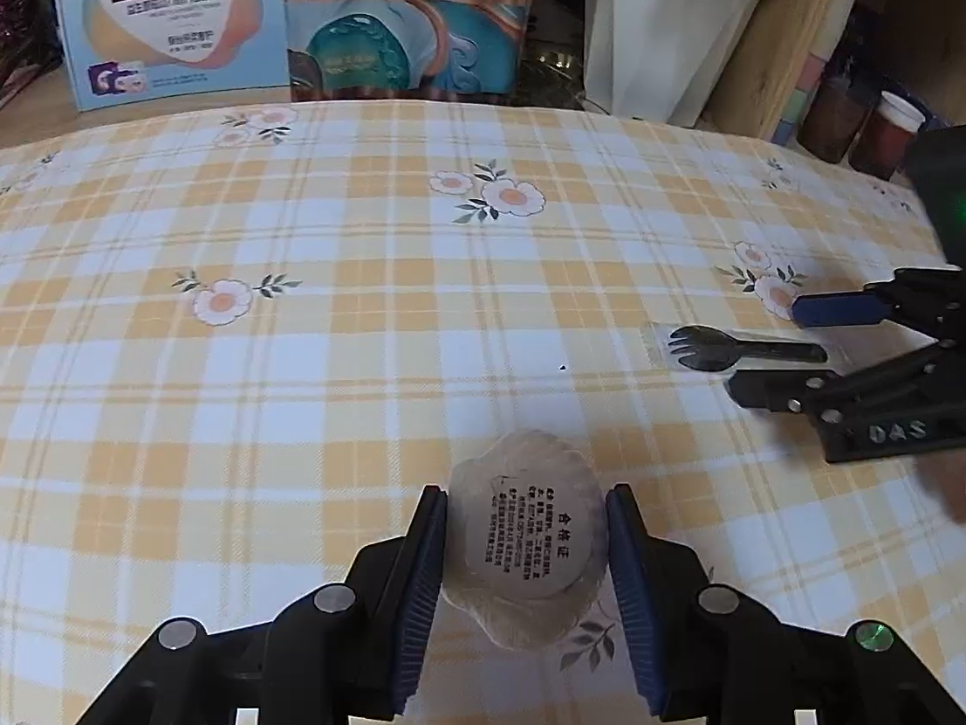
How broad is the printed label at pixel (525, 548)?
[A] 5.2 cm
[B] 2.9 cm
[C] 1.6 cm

B

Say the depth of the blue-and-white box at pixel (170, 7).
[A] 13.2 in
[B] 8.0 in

A

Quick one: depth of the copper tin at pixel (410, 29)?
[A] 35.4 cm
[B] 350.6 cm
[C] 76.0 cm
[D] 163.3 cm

A

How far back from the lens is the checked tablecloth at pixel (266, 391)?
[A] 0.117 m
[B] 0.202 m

B

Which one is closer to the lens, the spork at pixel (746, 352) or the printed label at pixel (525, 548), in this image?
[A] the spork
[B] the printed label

B

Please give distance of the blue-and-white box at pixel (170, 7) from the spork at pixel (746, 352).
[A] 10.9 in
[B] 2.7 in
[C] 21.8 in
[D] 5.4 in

C

